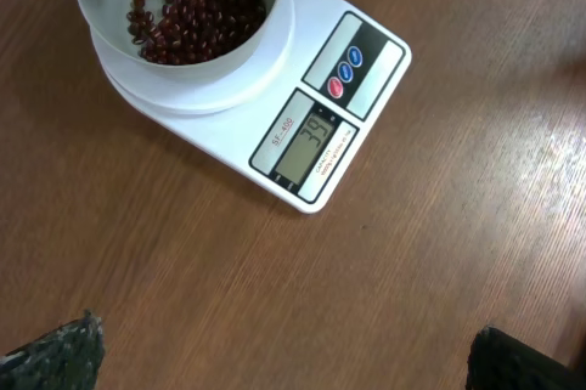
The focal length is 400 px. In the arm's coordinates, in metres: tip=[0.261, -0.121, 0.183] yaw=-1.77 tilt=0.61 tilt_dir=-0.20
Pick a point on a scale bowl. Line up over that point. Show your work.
Scale bowl: at (99, 5)
Spot straight below the gripper: (291, 293)
Gap right in the picture ≈ -0.118 m
Gap up in the picture ≈ 0.175 m
Picture right, in the arm's axes = (cos(yaw), sin(yaw)) = (cos(-1.77), sin(-1.77)) = (-0.198, -0.980)
Picture up, in the arm's axes = (-sin(yaw), cos(yaw)) = (0.980, -0.198)
Move = gap right × picture right + gap up × picture up = -0.118 × (-0.198, -0.980) + 0.175 × (0.980, -0.198) = (0.195, 0.081) m
New position = tip + move = (0.261, -0.121) + (0.195, 0.081) = (0.456, -0.040) m
Distance to move = √(0.195² + 0.081²) = 0.211 m
Lined up to begin with (within 0.02 m)? 0.211 ≥ 0.02, so no
